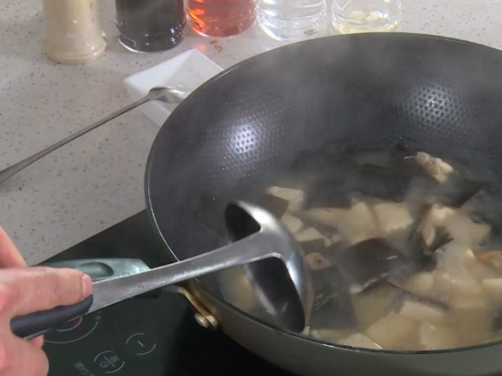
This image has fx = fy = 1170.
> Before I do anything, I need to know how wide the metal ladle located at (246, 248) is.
0.074 meters.
